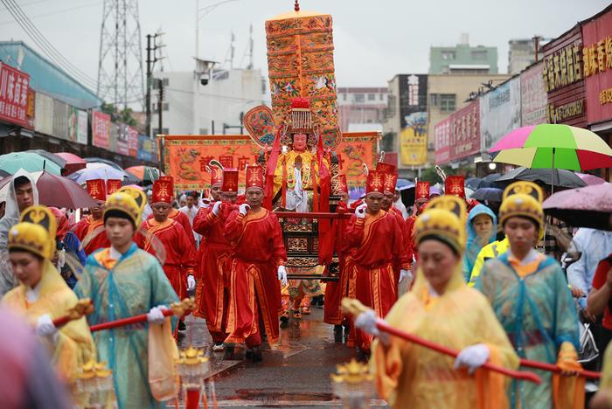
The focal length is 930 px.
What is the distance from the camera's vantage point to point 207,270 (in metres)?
11.7

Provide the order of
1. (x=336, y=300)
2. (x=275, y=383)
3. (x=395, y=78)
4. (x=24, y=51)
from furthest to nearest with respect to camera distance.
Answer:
(x=395, y=78) → (x=24, y=51) → (x=336, y=300) → (x=275, y=383)

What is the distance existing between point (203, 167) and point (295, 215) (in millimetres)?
4763

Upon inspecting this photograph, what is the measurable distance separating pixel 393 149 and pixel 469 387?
58300 millimetres

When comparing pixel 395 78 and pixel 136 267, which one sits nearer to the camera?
pixel 136 267

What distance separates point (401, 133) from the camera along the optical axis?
177ft

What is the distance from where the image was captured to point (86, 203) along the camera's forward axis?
31.0 feet

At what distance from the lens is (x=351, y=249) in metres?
11.2

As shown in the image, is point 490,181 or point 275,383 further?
point 490,181

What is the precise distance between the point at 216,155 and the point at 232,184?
5.23 metres

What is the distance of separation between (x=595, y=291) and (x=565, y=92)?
1421cm

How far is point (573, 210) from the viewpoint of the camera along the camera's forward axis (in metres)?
6.34

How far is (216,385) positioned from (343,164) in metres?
6.85

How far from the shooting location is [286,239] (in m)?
12.1

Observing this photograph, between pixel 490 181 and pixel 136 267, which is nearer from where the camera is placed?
pixel 136 267

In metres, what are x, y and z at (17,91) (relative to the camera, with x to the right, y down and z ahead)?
(-6.44, -2.52, 20.73)

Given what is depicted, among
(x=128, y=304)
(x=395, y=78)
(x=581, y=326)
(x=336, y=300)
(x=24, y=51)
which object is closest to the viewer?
(x=128, y=304)

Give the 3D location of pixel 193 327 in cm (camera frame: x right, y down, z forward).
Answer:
(-168, 183, 1387)

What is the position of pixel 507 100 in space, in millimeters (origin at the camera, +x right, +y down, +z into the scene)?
(5573, -2865, 25719)

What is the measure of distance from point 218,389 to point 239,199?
289cm

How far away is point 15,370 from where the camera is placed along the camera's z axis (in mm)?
2150

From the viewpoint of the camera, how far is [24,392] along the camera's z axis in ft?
7.11

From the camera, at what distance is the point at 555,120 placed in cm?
1997
